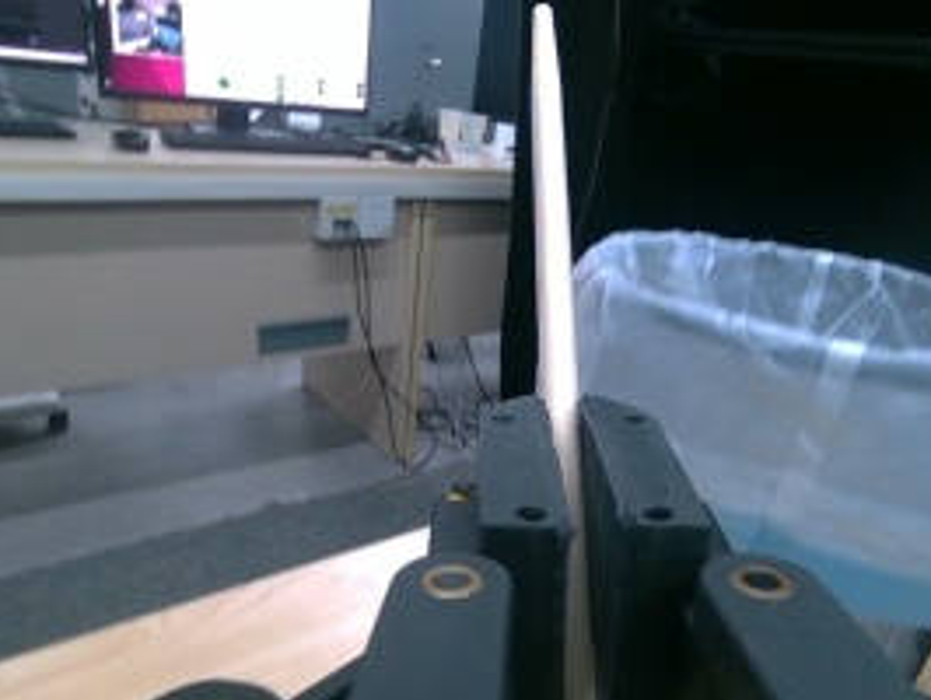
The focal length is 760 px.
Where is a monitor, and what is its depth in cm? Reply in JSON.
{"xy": [239, 57], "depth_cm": 169.5}
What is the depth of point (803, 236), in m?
1.319
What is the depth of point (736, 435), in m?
0.300
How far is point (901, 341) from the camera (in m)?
0.446
